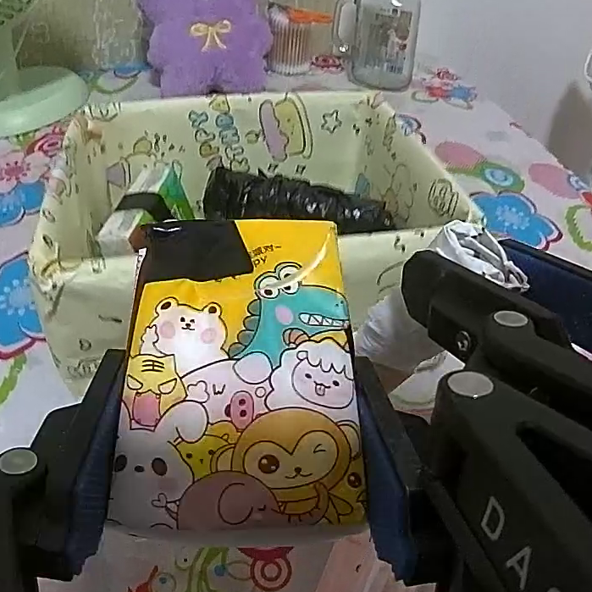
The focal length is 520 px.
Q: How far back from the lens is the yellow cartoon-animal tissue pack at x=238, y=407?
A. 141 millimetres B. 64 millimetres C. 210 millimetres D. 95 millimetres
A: D
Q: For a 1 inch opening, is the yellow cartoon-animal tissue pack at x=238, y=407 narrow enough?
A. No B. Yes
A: A
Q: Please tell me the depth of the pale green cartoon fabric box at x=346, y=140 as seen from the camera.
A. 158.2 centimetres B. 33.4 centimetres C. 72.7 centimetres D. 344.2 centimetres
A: B
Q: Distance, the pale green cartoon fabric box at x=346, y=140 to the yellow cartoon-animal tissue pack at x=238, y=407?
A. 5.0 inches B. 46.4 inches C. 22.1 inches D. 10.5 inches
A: D
